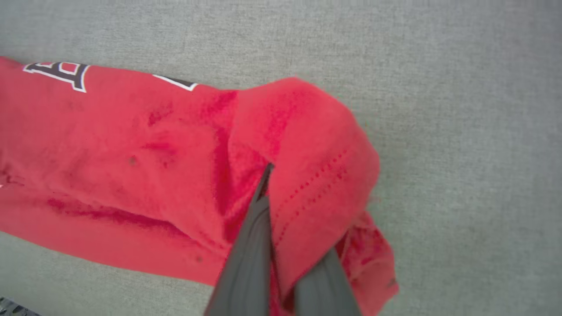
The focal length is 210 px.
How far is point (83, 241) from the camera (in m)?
0.16
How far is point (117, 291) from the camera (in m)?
0.16
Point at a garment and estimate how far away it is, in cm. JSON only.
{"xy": [137, 149], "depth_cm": 14.5}
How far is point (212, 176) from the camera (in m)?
0.13
